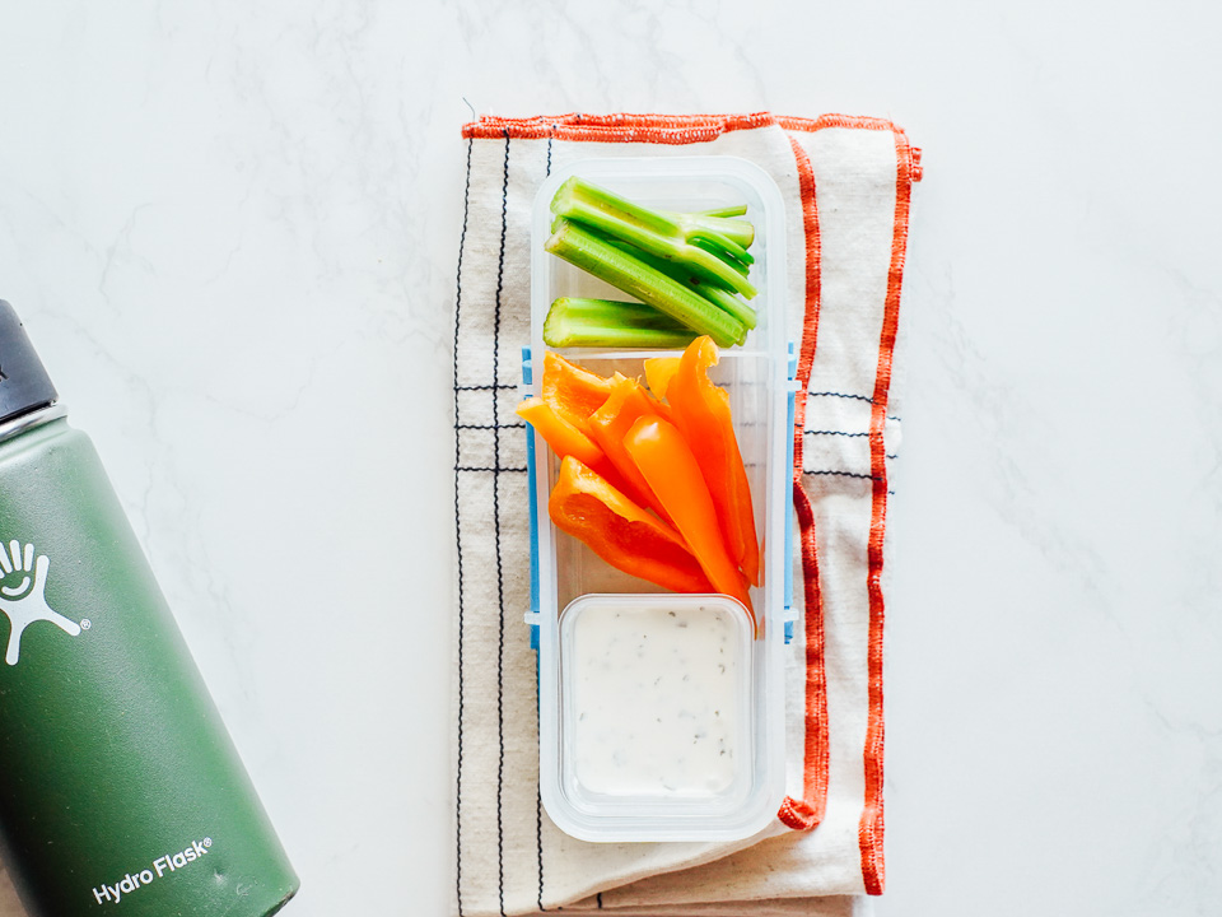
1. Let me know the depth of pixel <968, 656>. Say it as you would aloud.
Forty-seven centimetres.
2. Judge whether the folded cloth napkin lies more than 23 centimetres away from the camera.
Yes.
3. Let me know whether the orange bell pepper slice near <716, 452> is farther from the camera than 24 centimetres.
Yes.
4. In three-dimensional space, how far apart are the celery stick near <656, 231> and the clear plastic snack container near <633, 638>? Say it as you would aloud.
Twelve centimetres.
